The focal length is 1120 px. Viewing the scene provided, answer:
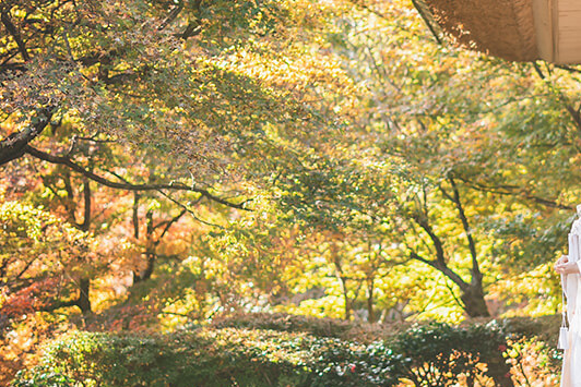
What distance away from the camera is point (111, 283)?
12.5m

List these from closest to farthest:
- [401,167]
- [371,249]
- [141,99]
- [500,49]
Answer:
[500,49]
[141,99]
[401,167]
[371,249]

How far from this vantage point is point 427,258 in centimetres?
1314

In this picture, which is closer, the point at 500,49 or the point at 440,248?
the point at 500,49

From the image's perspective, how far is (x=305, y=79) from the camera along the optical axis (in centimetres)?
989

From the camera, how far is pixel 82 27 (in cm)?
829

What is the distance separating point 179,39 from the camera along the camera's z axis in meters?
8.34

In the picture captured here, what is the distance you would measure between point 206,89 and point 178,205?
11.1 ft

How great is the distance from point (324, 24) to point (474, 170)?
2.13 meters

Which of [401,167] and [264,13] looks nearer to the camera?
[264,13]

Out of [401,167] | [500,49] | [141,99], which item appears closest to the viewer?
[500,49]

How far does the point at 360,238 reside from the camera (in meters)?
12.4

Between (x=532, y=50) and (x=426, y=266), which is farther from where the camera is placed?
(x=426, y=266)

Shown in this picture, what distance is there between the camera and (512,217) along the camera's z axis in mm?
11022

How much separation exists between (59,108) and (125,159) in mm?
2815

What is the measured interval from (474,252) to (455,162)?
1.59m

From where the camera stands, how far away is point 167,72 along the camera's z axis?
27.5ft

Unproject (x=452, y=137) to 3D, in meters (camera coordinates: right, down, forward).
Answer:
(1.68, -0.58, 11.59)

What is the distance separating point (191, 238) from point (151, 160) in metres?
2.67

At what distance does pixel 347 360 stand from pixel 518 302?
578 cm

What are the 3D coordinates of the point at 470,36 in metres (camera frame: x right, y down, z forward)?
(0.97, -0.85, 5.98)

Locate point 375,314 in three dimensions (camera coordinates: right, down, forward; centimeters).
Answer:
(112, 161, 1493)

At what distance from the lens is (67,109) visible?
26.4 feet
